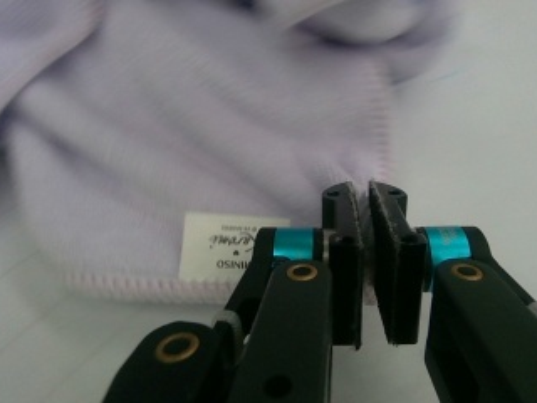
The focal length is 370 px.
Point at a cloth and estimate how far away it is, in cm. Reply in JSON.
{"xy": [168, 108], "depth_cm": 11.7}
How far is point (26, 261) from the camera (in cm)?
10.9
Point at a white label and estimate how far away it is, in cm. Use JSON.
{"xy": [218, 235], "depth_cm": 9.9}
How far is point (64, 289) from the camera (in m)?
0.103
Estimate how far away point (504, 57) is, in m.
0.181
